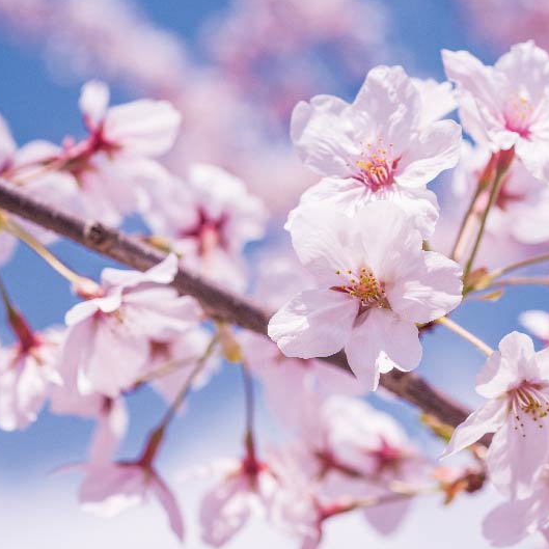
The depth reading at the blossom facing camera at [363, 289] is 20.7cm.
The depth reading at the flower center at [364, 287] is 20.7cm.
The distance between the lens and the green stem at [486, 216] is 22.9cm.
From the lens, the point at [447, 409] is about 24.3cm away.
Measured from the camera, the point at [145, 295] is 24.6cm away.
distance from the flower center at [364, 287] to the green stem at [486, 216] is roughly 3.4cm
